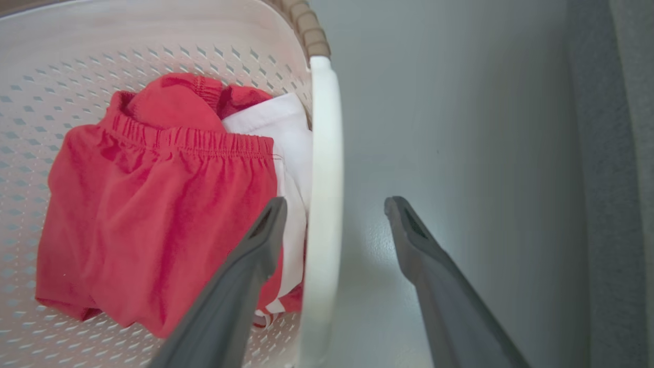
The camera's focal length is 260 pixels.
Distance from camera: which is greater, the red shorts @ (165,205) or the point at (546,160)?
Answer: The point at (546,160) is further away.
